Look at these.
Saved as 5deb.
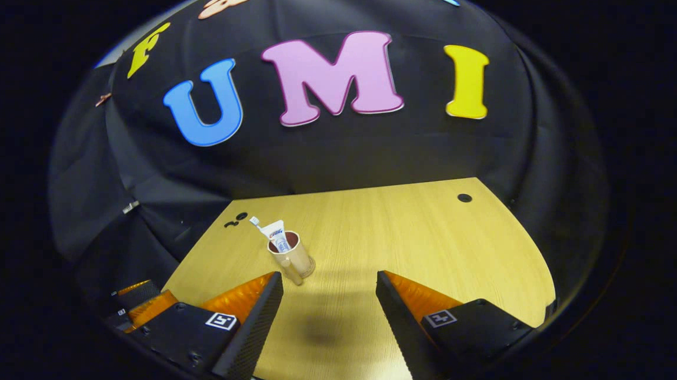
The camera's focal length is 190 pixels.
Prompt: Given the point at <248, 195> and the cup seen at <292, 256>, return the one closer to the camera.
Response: The cup seen at <292, 256>

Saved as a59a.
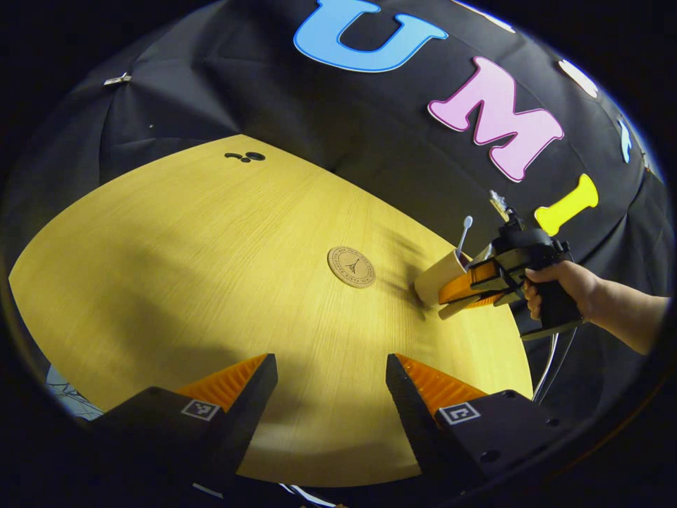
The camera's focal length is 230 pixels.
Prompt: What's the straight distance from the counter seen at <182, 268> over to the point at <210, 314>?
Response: About 74mm

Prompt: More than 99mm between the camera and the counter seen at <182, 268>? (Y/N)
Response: Y

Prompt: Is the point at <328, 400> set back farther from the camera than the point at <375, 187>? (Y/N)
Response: N

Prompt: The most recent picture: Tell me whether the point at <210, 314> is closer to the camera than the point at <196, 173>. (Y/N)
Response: Y

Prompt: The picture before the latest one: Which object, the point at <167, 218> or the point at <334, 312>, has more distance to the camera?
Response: The point at <167, 218>

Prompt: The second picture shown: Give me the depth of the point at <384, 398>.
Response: About 224mm

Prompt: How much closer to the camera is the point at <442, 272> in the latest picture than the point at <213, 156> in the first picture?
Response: 209mm

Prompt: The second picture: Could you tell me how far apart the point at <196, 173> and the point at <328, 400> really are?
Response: About 475mm

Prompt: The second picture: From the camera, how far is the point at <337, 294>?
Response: About 322mm

